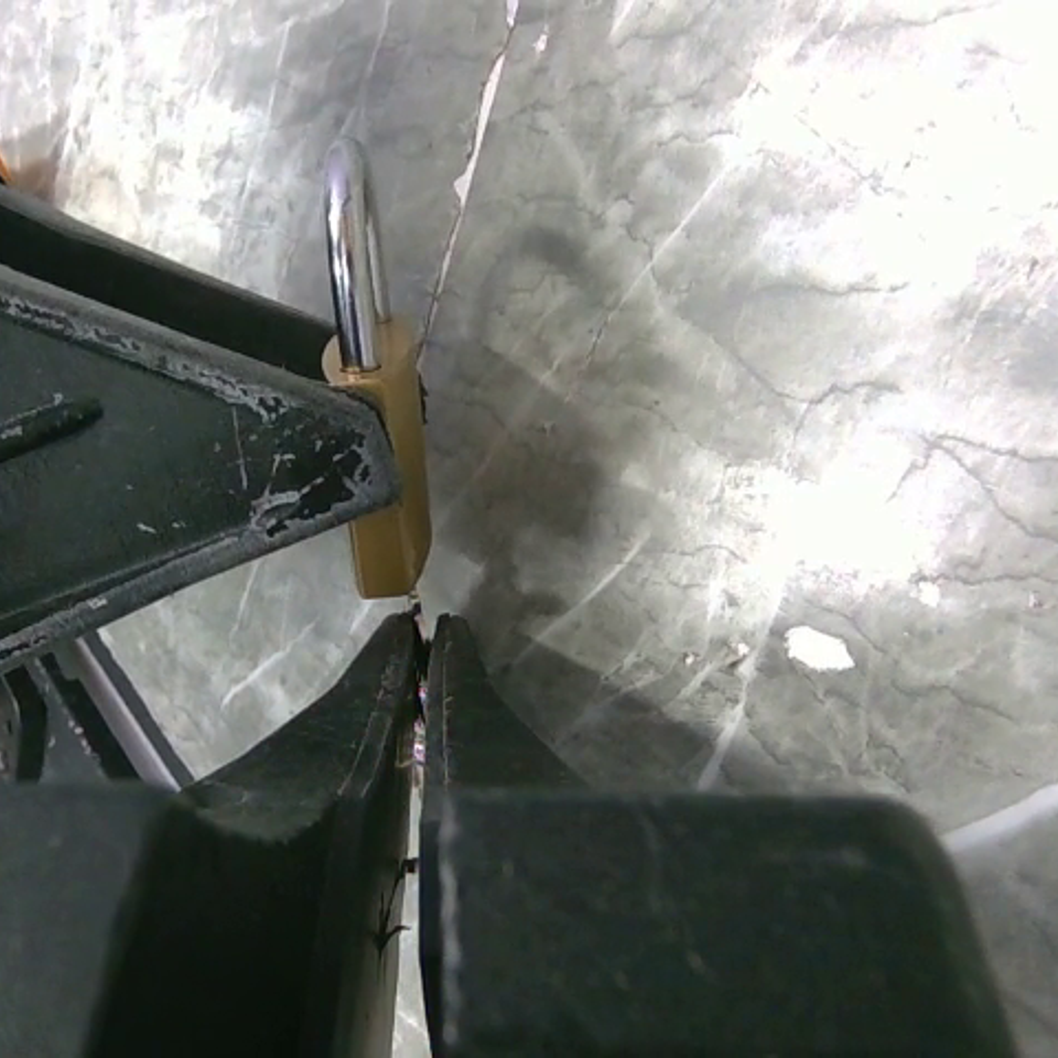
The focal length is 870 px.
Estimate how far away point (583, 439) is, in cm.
13.1
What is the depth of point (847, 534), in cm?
10.3
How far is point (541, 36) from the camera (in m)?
0.13
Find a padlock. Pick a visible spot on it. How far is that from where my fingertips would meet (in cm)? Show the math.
Where the fingertips would meet: at (428, 632), depth: about 14.9 cm
Padlock: at (371, 353), depth: about 10.8 cm
Forward = object depth - fingertip depth = 10.8 - 14.9 = -4.1 cm
Right of the fingertips: about -0.6 cm
Down from the fingertips: about -4.0 cm
Total distance = sqrt(forward^2 + right^2 + down^2) = sqrt((-4.1)^2 + (-0.6)^2 + (-4.0)^2) = 5.8 cm
